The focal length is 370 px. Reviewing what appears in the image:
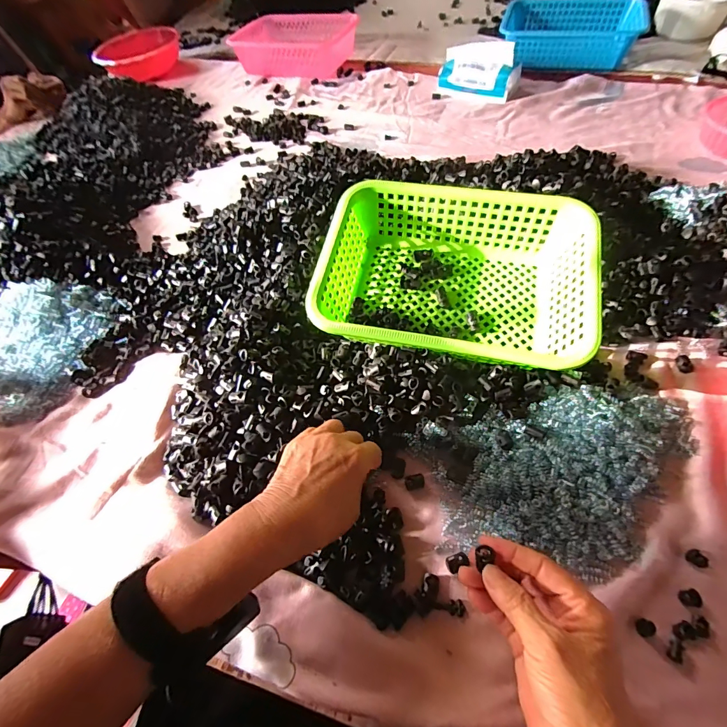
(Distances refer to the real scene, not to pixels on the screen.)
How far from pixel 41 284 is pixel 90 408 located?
0.718ft

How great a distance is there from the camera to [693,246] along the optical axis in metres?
0.499

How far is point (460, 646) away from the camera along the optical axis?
0.303 m

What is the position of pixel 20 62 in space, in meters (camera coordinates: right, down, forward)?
(-0.982, -0.860, 1.068)

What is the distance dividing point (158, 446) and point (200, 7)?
1.833 metres

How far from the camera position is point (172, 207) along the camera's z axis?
0.711 m

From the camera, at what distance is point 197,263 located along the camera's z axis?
562mm

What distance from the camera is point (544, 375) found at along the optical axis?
1.332 feet

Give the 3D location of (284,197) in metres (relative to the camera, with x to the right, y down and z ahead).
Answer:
(-0.114, -0.239, 0.537)

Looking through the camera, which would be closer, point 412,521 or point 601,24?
point 412,521

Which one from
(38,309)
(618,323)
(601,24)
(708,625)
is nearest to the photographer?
(708,625)

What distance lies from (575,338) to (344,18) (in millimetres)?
1090

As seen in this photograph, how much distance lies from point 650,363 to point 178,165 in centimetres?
89.6

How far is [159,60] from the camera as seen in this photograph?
1051mm

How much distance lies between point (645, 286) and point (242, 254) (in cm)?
52.9

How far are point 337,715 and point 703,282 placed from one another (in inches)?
23.38

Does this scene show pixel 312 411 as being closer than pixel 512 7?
Yes

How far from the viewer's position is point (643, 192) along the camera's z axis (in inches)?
22.11

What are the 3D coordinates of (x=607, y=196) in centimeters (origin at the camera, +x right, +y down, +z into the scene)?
(36.2, -24.8, 55.5)

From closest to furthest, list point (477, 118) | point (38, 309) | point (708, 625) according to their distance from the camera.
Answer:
point (708, 625) < point (38, 309) < point (477, 118)

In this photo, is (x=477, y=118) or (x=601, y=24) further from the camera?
(x=601, y=24)

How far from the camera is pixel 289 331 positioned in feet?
1.540

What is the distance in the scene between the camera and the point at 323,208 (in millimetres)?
523
